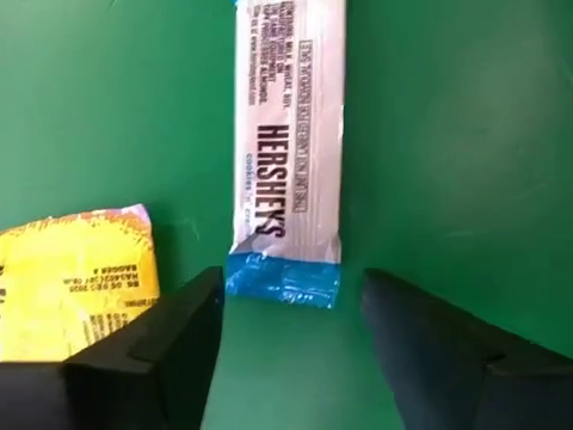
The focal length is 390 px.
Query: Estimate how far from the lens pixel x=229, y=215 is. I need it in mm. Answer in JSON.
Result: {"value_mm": 109}
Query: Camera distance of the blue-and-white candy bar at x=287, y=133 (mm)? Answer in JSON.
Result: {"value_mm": 97}
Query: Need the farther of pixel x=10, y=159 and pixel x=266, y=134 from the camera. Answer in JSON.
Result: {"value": "pixel x=10, y=159"}
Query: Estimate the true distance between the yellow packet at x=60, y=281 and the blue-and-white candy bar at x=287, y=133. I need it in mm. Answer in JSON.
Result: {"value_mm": 81}
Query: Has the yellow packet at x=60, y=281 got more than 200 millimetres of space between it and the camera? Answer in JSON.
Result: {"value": false}
